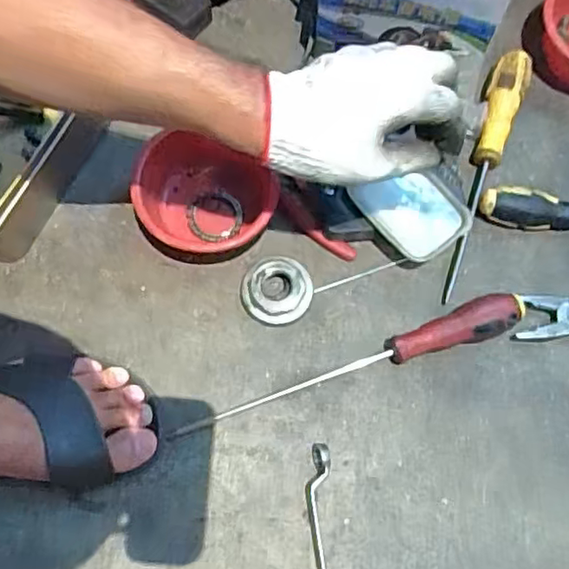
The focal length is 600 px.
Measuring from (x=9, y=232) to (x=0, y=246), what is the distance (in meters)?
0.016

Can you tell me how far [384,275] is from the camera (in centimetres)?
53.1

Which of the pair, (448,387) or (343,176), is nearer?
(343,176)

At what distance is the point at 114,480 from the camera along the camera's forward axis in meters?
0.471

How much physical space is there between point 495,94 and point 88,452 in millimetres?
468

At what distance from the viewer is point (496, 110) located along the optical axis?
0.565m

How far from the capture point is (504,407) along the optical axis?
49.6cm

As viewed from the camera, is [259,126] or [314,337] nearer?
[259,126]

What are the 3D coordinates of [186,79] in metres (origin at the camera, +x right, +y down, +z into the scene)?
(-0.057, -0.119, 0.366)

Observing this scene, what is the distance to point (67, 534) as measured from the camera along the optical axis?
0.461 metres

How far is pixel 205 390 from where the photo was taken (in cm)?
49.9

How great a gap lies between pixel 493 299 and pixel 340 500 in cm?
20.6

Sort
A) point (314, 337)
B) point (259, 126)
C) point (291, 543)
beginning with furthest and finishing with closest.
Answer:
1. point (314, 337)
2. point (291, 543)
3. point (259, 126)

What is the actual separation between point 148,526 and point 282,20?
1.612 ft

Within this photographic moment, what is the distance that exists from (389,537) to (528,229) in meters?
0.297

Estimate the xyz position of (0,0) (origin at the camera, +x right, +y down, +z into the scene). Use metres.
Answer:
(-0.141, -0.140, 0.317)

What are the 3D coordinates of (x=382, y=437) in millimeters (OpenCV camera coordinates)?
(81, 127, 489)

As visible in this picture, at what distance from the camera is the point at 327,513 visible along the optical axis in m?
0.462

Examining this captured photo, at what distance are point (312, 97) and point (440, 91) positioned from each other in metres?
0.082

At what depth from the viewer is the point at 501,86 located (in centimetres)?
56.8

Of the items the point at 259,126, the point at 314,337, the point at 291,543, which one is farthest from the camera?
the point at 314,337

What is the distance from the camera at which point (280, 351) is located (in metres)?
0.510

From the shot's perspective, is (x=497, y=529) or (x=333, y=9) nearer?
(x=497, y=529)
